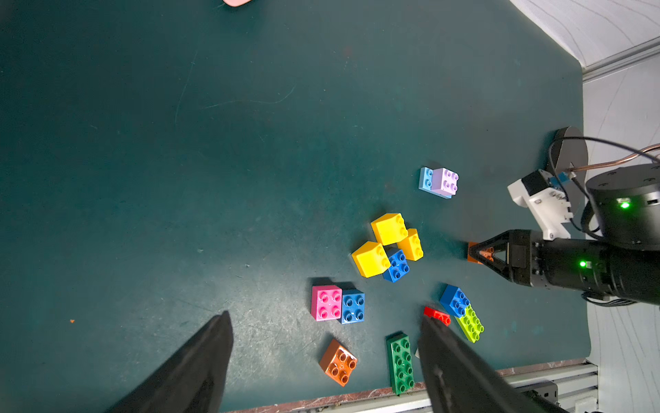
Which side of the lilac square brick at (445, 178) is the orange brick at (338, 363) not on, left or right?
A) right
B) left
A
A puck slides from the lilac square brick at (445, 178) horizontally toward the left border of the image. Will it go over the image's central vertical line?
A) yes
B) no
A
